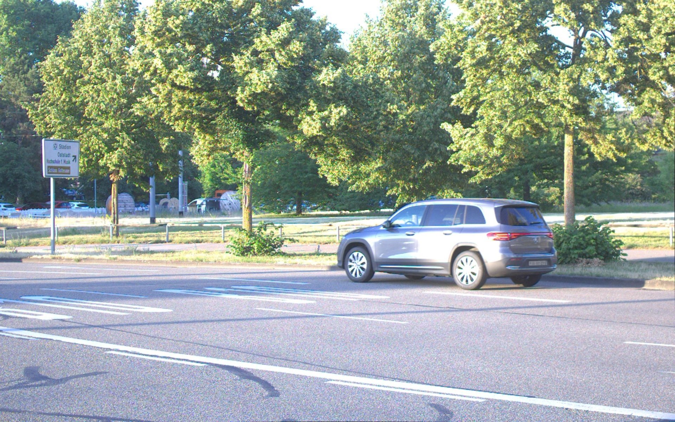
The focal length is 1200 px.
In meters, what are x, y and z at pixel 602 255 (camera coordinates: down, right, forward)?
(1.07, 5.88, 26.52)

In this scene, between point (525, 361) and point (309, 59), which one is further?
point (309, 59)

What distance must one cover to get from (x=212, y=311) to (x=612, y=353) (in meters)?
6.55

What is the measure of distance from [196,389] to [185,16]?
22838 millimetres

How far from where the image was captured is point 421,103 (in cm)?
3978

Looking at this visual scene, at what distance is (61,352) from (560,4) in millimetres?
16391

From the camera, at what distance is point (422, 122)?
4054 cm

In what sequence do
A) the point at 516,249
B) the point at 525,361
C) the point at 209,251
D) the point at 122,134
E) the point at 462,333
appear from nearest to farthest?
the point at 525,361 → the point at 462,333 → the point at 516,249 → the point at 209,251 → the point at 122,134

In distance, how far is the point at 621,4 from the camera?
29392mm

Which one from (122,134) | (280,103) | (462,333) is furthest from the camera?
(122,134)

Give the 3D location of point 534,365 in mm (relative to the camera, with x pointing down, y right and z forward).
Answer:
(1497, 1899, 11451)

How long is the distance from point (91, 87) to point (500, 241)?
1101 inches

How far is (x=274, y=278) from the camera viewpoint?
24.9 metres

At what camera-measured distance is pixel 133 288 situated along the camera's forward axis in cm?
2145

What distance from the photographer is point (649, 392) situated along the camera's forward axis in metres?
9.94

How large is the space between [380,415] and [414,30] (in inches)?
1289

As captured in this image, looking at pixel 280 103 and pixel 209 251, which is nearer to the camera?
pixel 280 103

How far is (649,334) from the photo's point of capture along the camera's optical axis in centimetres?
1435

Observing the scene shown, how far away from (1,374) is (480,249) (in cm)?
1254

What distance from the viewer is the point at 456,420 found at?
27.8 ft

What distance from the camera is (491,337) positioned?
13906 mm

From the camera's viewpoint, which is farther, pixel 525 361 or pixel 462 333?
pixel 462 333

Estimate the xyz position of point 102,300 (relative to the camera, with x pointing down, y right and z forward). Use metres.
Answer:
(1.45, -3.63, 18.74)
